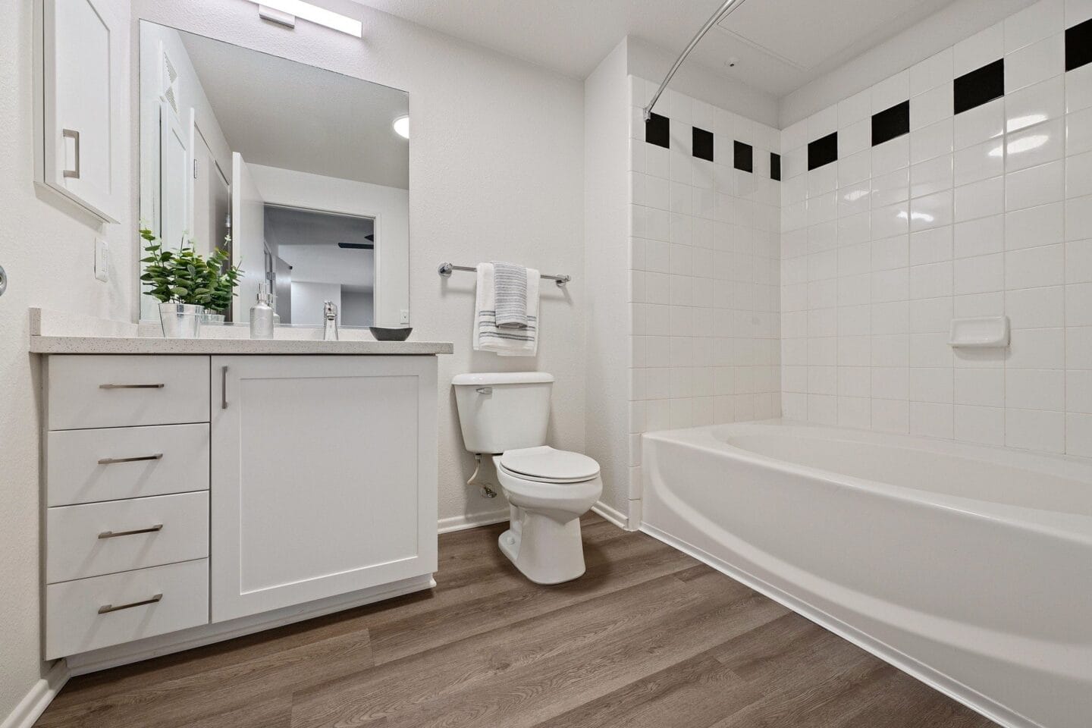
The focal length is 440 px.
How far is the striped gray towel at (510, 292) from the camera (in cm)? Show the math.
Endpoints: (509, 264), (511, 328)
Actual span ~ 29.0 cm
Span in the image = sqrt((511 - 509)**2 + (328 - 264)**2) = 64 px
Distance from the camera = focal length * actual span / span in the image = 440 * 29.0 / 64 = 199.4 cm
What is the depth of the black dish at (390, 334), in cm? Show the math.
Endpoints: (369, 331), (412, 331)
Actual span ~ 15.3 cm
Span in the image = 412 - 369 = 43 px
Distance from the camera = focal length * actual span / span in the image = 440 * 15.3 / 43 = 156.6 cm
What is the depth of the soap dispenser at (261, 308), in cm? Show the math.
Endpoints: (262, 283), (261, 339)
Actual span ~ 18.7 cm
Span in the image = sqrt((262 - 261)**2 + (339 - 283)**2) = 56 px
Distance from the camera = focal length * actual span / span in the image = 440 * 18.7 / 56 = 146.9 cm
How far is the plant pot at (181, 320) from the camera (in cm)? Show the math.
Endpoints: (159, 316), (202, 316)
Actual span ~ 12.8 cm
Span in the image = 202 - 159 = 43 px
Distance from the camera = focal length * actual span / span in the image = 440 * 12.8 / 43 = 131.0 cm
